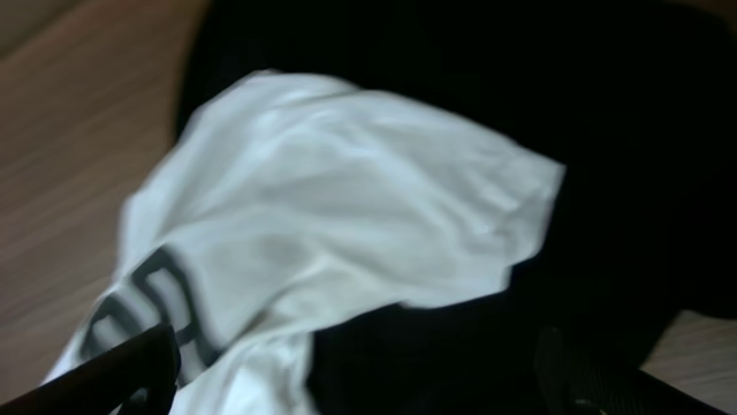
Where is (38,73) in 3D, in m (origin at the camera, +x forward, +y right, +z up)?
(0.328, -0.289, 0.118)

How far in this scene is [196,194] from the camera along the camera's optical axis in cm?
26.2

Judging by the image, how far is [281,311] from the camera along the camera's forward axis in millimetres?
244

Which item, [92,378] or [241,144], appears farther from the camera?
[241,144]

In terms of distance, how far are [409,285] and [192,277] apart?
0.477 feet

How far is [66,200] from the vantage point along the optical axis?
0.31 meters

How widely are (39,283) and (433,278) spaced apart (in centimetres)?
33.5

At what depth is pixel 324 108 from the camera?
235 mm

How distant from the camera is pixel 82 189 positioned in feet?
1.02

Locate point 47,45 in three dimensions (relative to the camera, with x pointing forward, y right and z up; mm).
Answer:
(326, -280, 141)

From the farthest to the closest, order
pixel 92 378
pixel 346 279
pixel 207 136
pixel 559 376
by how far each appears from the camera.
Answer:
pixel 207 136, pixel 346 279, pixel 559 376, pixel 92 378

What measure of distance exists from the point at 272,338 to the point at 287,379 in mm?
29

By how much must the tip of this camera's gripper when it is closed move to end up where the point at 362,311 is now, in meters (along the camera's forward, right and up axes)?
(0.142, -0.002, -0.032)

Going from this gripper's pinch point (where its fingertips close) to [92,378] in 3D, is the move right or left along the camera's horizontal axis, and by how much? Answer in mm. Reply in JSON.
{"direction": "left", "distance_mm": 48}

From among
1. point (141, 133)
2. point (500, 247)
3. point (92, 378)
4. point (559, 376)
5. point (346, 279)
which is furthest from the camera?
point (141, 133)

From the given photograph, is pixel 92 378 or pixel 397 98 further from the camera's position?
pixel 397 98

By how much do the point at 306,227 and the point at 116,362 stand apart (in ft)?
0.56

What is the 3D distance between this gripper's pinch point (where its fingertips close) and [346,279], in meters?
0.14

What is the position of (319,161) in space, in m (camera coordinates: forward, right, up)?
(0.241, -0.029, 0.028)

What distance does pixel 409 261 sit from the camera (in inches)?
8.97

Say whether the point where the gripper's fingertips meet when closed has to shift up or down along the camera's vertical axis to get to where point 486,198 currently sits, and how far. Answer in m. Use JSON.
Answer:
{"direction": "up", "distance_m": 0.039}

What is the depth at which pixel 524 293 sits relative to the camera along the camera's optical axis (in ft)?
0.71

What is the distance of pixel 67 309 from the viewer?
0.31 m

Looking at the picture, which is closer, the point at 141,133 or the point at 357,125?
the point at 357,125

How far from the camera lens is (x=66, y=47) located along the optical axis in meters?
0.32

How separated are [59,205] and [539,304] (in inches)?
14.97

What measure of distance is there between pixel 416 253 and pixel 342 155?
0.250 ft
